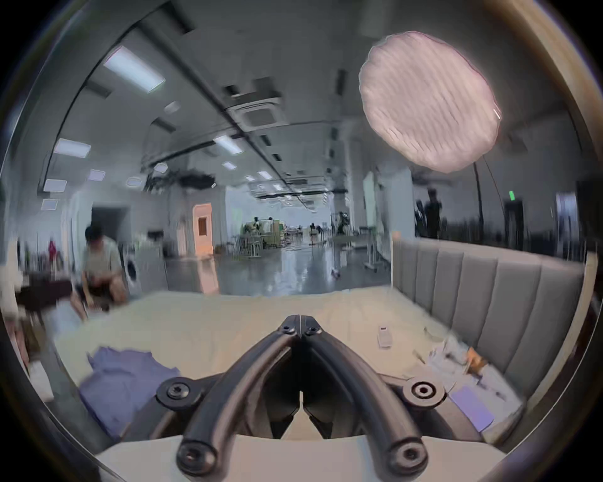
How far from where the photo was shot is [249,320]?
0.815m

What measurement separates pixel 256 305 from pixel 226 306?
227mm

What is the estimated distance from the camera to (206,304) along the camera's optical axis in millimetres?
1123

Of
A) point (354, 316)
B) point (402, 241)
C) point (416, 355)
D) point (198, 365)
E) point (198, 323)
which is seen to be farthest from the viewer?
point (402, 241)

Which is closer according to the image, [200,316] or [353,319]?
[353,319]

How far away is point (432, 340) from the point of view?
39.8 cm

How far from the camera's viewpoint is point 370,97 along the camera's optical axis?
32.35 inches

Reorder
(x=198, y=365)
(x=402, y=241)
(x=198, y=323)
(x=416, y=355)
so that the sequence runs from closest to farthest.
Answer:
1. (x=416, y=355)
2. (x=198, y=365)
3. (x=198, y=323)
4. (x=402, y=241)

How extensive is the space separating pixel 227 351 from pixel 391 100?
151.8cm

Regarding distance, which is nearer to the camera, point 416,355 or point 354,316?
point 416,355

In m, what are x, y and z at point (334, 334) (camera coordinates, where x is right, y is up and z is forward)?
(0.120, -0.347, 0.600)

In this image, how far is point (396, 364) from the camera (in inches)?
14.61

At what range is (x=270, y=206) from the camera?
21.219 ft

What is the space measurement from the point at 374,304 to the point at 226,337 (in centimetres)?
67.7

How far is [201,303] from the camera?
1.147 meters

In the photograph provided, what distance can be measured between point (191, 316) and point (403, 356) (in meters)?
1.140

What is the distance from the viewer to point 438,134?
0.718 metres

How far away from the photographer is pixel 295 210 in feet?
21.451

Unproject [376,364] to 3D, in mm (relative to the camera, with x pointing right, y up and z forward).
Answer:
(213, -350, 400)

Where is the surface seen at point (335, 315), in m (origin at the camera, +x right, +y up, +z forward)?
(0.147, -0.325, 0.727)

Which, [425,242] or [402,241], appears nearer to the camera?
[425,242]

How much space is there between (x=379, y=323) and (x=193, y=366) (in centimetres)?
72.1

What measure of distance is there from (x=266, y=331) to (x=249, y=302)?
40.6 centimetres
